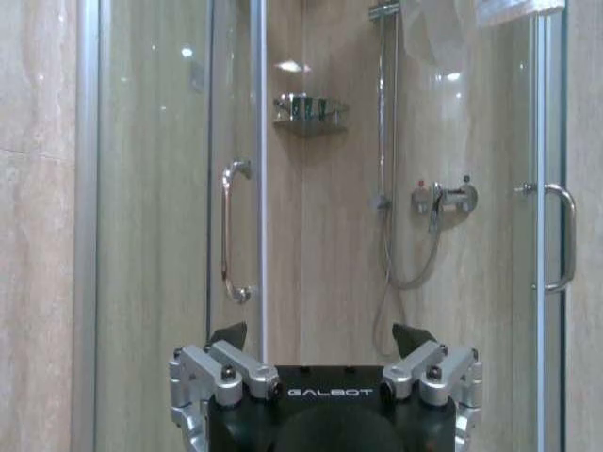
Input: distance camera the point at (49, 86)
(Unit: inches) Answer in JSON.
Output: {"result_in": 23.1}
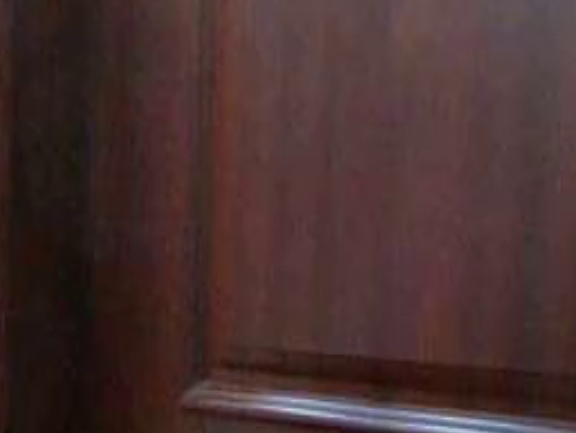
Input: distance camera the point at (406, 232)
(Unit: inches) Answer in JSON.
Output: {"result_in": 22.3}
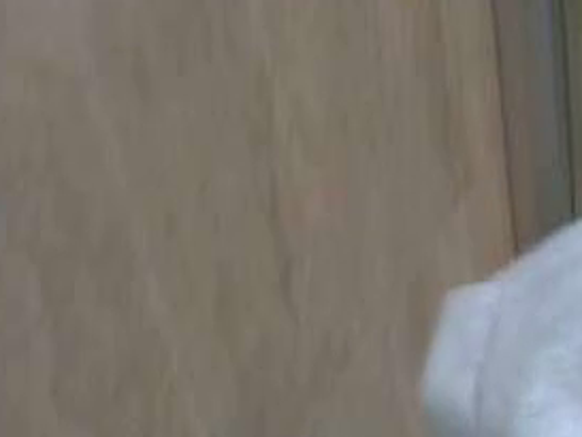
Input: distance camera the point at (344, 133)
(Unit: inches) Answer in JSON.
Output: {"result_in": 13.9}
